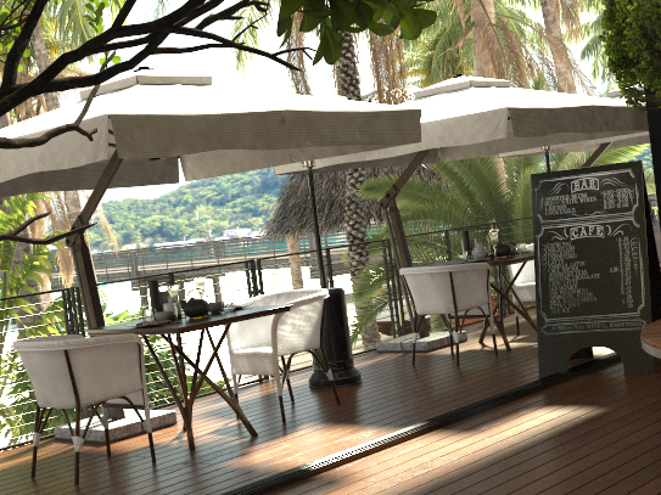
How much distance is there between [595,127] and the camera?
836cm

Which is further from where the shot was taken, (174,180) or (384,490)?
(174,180)

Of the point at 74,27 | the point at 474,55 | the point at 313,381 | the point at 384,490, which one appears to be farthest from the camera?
the point at 74,27

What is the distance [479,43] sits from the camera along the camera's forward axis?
1940cm

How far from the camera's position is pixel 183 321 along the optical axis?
6425mm

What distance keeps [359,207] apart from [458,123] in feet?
28.3

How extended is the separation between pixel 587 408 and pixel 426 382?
5.64 ft

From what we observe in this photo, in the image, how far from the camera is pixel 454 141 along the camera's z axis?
7.81 m

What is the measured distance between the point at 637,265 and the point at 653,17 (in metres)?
3.24

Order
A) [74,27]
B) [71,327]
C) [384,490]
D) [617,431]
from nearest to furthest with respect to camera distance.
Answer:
1. [384,490]
2. [617,431]
3. [71,327]
4. [74,27]

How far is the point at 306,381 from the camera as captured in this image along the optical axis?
8.49 metres

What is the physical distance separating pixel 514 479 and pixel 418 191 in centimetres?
1130

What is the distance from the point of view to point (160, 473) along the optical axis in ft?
19.1

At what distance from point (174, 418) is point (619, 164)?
3.47 meters

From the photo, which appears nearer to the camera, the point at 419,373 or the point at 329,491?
the point at 329,491

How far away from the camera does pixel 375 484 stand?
5.07 metres

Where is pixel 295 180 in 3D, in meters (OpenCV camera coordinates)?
(-0.89, -1.68, 27.01)

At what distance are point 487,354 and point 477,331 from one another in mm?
1570

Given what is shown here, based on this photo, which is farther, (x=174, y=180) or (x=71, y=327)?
(x=174, y=180)

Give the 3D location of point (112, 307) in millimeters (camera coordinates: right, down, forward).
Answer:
(-12164, 3328, 60097)

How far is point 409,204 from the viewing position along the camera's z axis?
52.1 feet

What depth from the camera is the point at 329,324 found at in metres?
8.02

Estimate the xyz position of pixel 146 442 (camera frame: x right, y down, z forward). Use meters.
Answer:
(-1.15, 1.22, 6.76)
